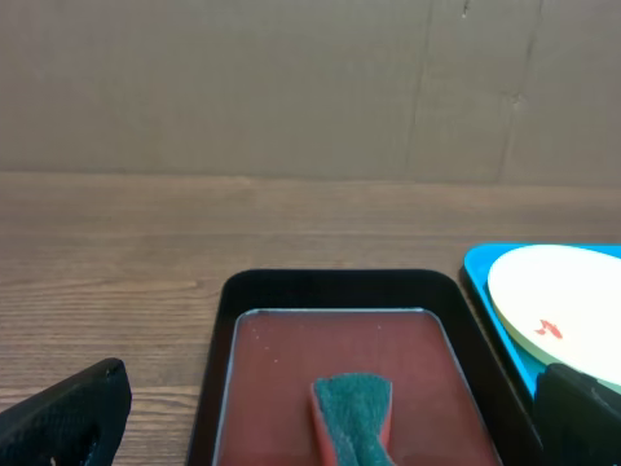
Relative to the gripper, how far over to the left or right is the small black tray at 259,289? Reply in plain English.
In the left-right direction, the small black tray at 259,289 is displaced from the claw by 6.1 centimetres left.
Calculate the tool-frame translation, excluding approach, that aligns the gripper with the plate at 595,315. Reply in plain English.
The alignment correction needed for the plate at 595,315 in the tool frame is 23.5 centimetres right and 15.8 centimetres down.
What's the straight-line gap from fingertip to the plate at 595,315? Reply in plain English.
Measured at the fingertips, my distance to the plate at 595,315 is 36.8 centimetres.
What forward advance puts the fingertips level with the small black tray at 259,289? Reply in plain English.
Looking down the gripper's axis, the fingertips are behind the small black tray at 259,289 by 21.7 centimetres.
